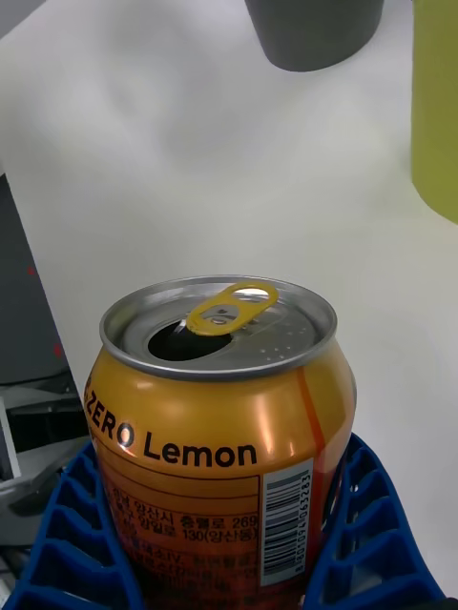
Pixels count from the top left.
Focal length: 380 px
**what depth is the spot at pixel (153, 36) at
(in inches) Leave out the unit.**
25.5

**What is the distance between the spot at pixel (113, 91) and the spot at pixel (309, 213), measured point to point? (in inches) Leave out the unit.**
17.2

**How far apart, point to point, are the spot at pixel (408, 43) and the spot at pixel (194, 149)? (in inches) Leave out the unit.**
11.6

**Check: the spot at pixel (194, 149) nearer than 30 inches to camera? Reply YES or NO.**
YES

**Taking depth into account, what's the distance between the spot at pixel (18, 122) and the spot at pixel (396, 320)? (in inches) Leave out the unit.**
29.6

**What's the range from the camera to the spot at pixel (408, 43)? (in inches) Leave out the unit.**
17.8

